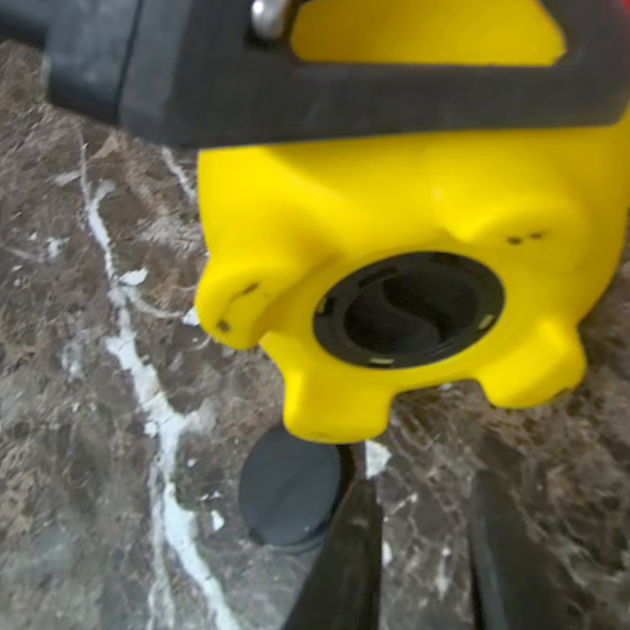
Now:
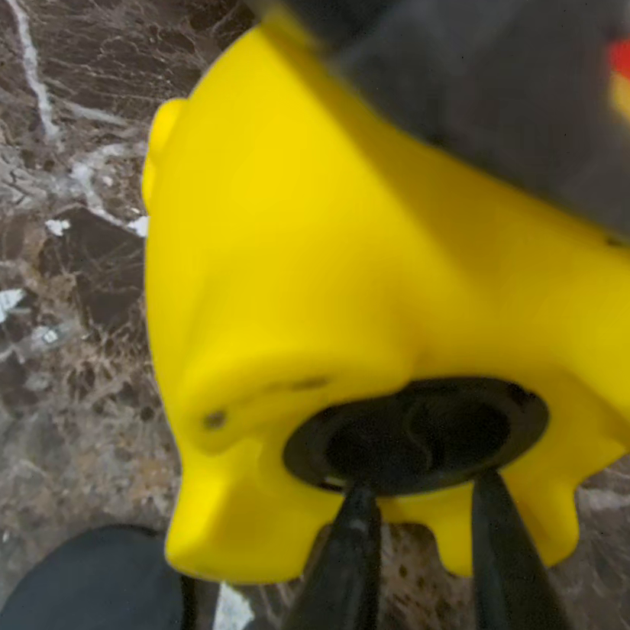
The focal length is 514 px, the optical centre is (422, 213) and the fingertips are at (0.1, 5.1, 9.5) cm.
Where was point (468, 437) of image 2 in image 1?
[458, 306]
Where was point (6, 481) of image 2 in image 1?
[228, 411]
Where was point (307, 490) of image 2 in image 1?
[364, 370]
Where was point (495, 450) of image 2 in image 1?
[477, 308]
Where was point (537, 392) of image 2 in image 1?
[453, 252]
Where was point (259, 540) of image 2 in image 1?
[345, 408]
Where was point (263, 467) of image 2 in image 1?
[318, 359]
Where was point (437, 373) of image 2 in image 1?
[361, 262]
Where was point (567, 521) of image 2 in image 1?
[559, 345]
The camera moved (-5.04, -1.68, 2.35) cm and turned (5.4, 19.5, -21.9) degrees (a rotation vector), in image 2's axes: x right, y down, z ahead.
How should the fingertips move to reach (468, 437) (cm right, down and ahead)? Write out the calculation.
Same point in image 1: (458, 306)
Lens distortion: small
Without the rotation = (458, 306) rotated by (-5.4, -19.5, 21.9) degrees = (232, 334)
Parallax in x = 232 - 468 = -236 px
Pixels from centre = 232 - 422 = -190 px
Depth = (focal length * move right - pixels from centre * move ahead) / parallax = (514 * (-5.04) - (-190) * 2.35) / (-236) = (-2590.56 - (-446.5)) / (-236) = -2144.06 / (-236) = 9.1 cm
Right of the camera ≈ 0.8 cm
Down from the camera ≈ 3.7 cm
Offset = (right, down, depth) - fingertips = (0.8, 3.7, 9.1) - (0.1, 5.1, 9.5) = (0.7, -1.4, -0.4) cm
Would closing now pinch that exact spot? maybe
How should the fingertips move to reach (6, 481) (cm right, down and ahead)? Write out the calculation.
Same point in image 1: (228, 411)
Lens distortion: small, but non-square pixels can throw off triangulation
Estimated depth ≈ 11.2 cm
Right of the camera ≈ -9.1 cm
Down from the camera ≈ 5.5 cm
Offset = (right, down, depth) - fingertips = (-9.1, 5.5, 11.2) - (0.1, 5.1, 9.5) = (-9.2, 0.4, 1.7) cm
Would closing now pinch that exact spot? no
